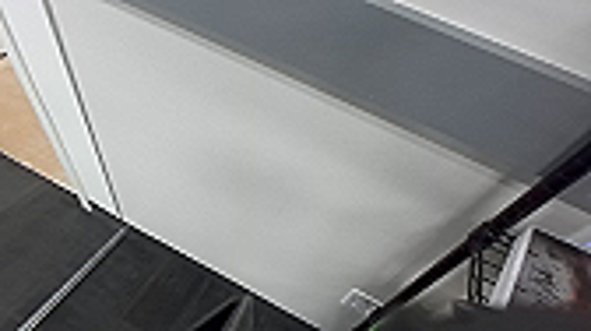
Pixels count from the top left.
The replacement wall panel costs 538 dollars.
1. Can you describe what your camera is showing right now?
I see a tilted view of a pale panel with a wide grey band across it, a dark floor below, and a black bar beside some clutter at the lower right.
2. please estimate depth for the dark grey carpet floor at (54, 255)
Measure in cm. Just the number.
125.9
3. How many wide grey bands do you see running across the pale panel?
I see one wide grey band.
4. What's the range from the camera to the spot at pixel (124, 251), in cm? Just the number.
132.0
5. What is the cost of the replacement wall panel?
The replacement wall panel costs 538 dollars.
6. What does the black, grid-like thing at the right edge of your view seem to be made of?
Probably wire or thin metal.
